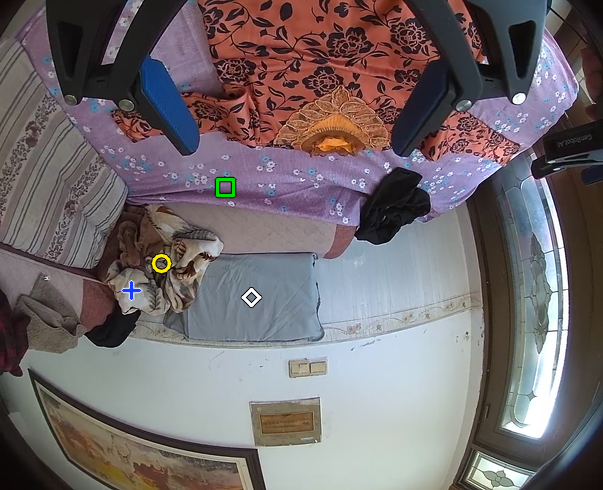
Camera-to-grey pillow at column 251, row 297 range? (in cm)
83.6 centimetres
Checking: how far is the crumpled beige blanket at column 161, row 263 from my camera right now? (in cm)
70.7 centimetres
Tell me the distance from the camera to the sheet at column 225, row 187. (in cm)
69.5 centimetres
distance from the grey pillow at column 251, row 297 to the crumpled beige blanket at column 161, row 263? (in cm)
36.1 centimetres
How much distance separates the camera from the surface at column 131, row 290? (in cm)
57.5 centimetres
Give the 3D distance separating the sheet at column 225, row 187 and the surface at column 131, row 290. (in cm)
46.1 centimetres
